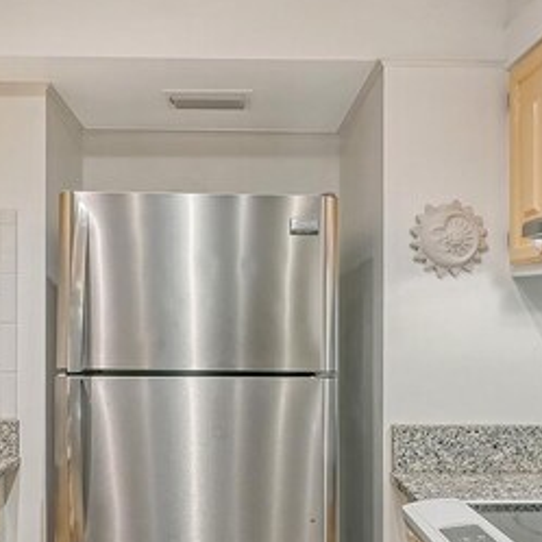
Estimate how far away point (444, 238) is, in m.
1.893
